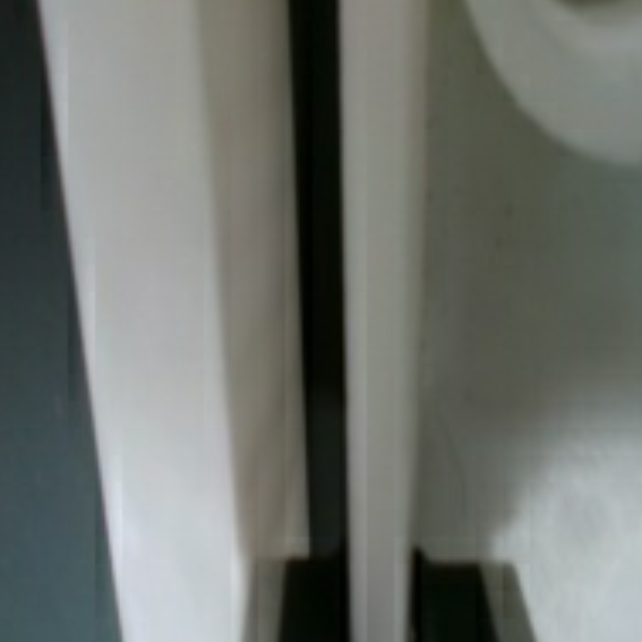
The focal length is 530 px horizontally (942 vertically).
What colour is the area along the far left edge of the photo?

Dark blue-grey

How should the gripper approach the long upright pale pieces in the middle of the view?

Line the jaws up with the piece to be held and close them slowly, so that they don't knock the piece beside it.

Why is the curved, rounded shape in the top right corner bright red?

It isn't red; the rounded shape there is whitish.

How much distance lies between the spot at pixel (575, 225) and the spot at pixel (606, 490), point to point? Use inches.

About 1.1 in apart.

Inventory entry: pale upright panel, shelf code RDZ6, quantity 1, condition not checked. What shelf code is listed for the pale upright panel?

The shelf code listed is RDZ6.

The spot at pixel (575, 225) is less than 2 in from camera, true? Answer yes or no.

no

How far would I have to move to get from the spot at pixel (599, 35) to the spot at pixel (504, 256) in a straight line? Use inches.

It's about 0.9 in.

